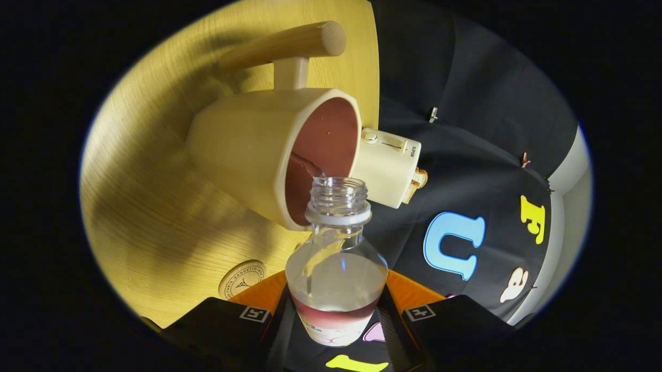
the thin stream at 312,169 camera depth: 0.128m.
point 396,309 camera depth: 0.067m.
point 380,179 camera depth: 0.407m.
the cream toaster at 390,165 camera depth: 0.366m.
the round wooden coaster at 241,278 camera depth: 0.183m.
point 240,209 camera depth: 0.171m.
